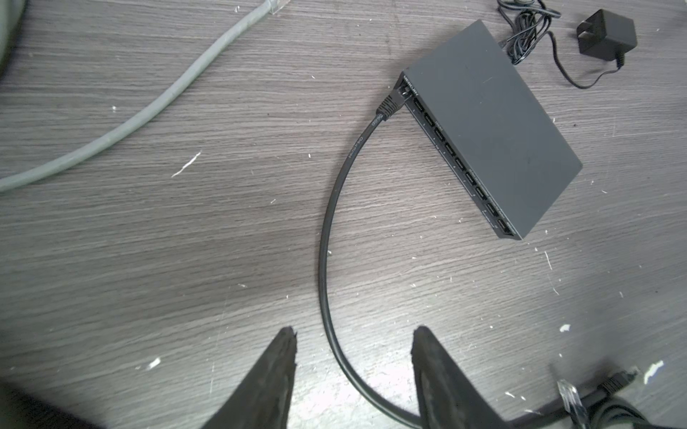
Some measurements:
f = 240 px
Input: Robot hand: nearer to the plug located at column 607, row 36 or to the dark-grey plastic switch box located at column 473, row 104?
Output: The dark-grey plastic switch box
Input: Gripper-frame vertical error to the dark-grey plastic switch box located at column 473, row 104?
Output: Up 6.7 cm
